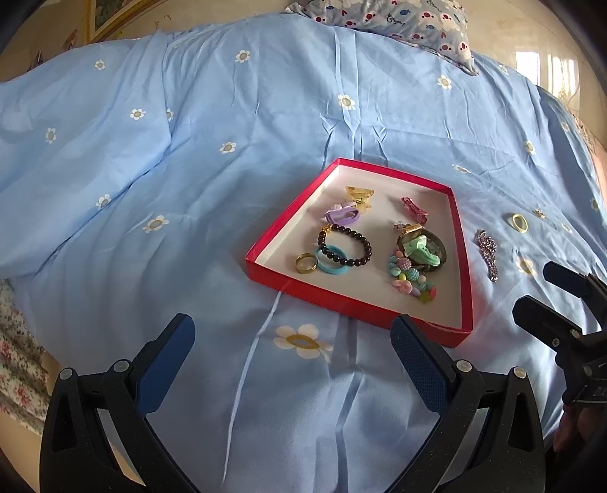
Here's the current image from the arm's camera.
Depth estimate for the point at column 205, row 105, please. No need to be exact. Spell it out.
Five hundred seventy-three millimetres

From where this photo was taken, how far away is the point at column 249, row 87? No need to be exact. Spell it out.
Five hundred twenty-nine millimetres

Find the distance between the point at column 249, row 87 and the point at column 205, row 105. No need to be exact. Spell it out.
One hundred fifty-one millimetres

